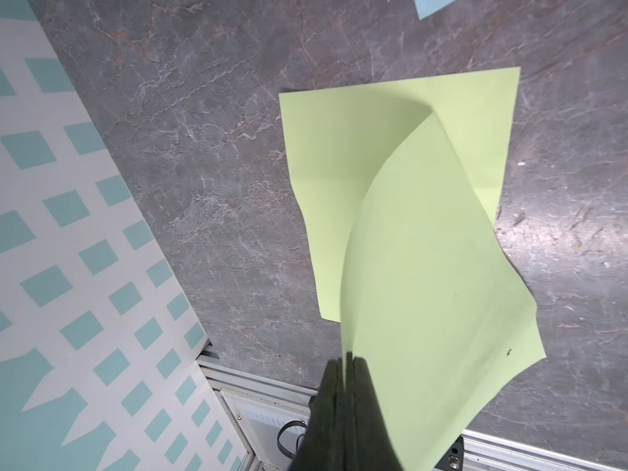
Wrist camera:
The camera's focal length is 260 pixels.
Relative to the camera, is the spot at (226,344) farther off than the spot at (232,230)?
Yes

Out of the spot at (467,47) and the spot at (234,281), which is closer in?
The spot at (467,47) sits closer.

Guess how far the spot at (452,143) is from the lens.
The camera is 15.2 cm from the spot at (452,143).

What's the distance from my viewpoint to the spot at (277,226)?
About 24.8 cm from the camera.

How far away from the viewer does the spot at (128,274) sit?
Roughly 37.5 cm.

